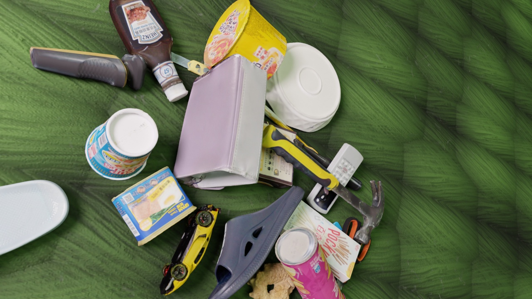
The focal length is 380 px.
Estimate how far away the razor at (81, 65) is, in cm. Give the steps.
Edges: (30, 54), (145, 73)
Physical size across the line of sight: about 18.5 cm
Size in the image = sqrt((145 - 30)^2 + (73 - 54)^2) = 117 px
Depth = focal length * physical size / size in the image = 380 * 18.5 / 117 = 60.1 cm
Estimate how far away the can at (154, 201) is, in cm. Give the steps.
Edges: (125, 223), (180, 186)
Physical size across the line of sight: about 10.4 cm
Size in the image = sqrt((180 - 125)^2 + (223 - 186)^2) = 66 px
Depth = focal length * physical size / size in the image = 380 * 10.4 / 66 = 59.9 cm
